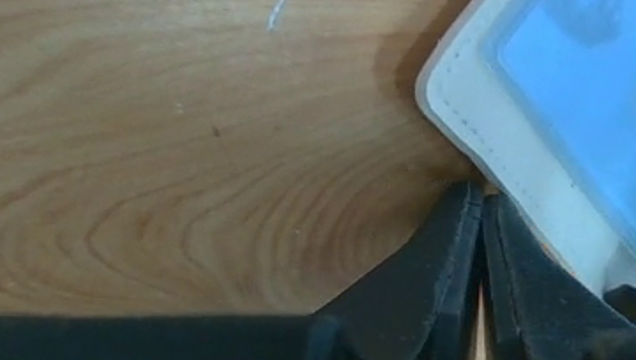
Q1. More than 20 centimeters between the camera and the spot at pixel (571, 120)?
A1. nope

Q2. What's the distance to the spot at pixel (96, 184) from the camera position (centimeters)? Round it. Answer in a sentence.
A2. The range from the camera to the spot at pixel (96, 184) is 12 centimeters.

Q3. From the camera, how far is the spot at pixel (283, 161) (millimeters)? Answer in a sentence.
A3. From the lens, the spot at pixel (283, 161) is about 130 millimeters away.

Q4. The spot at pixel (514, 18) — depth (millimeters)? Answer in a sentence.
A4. From the lens, the spot at pixel (514, 18) is about 139 millimeters away.

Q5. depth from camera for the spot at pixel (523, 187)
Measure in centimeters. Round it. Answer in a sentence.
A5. From the viewpoint of this photo, the spot at pixel (523, 187) is 15 centimeters away.

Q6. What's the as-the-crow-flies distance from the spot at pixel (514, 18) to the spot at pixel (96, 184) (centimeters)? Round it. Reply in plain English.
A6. Straight-line distance, the spot at pixel (514, 18) to the spot at pixel (96, 184): 8 centimeters.

